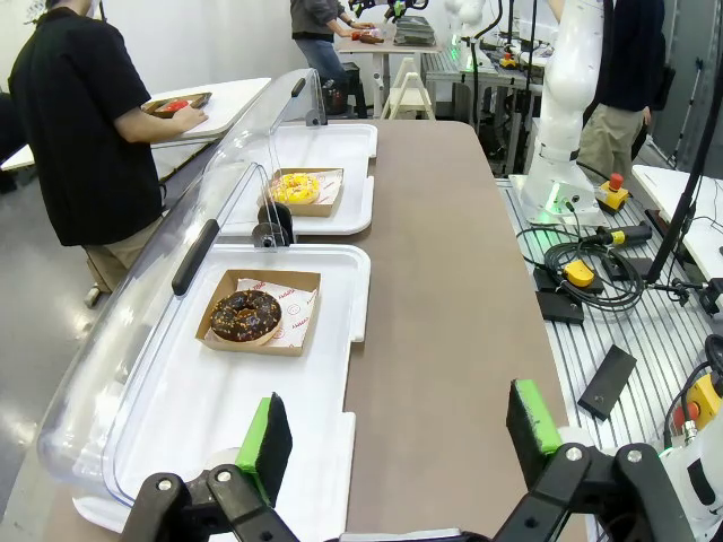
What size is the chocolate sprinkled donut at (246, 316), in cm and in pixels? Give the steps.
True size ≈ 9.0 cm
Opposite edges: (211, 317), (280, 317)
Size in pixels = 280 - 211 = 69 px
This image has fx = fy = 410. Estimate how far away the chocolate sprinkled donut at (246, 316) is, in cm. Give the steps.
Distance = focal length × true size / size in pixels = 410 × 9.0 / 69 = 53.5 cm
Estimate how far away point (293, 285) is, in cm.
56.4
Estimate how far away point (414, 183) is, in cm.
79.5
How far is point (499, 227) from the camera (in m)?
0.684
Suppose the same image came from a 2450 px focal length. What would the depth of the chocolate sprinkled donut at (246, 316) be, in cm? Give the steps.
Distance = focal length × true size / size in pixels = 2450 × 9.0 / 69 = 319.6 cm
